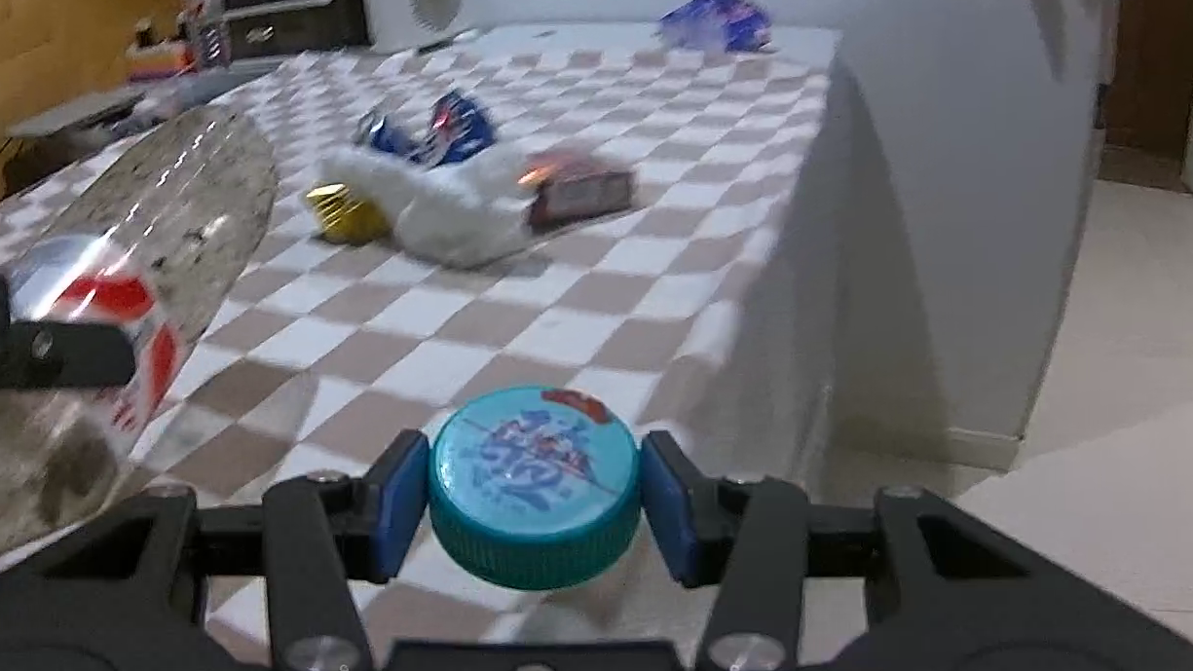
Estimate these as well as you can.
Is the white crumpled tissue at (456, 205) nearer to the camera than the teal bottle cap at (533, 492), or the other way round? teal bottle cap
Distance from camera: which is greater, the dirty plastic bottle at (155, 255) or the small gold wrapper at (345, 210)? small gold wrapper
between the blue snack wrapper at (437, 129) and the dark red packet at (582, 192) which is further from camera blue snack wrapper
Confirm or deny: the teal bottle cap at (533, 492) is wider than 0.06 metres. No
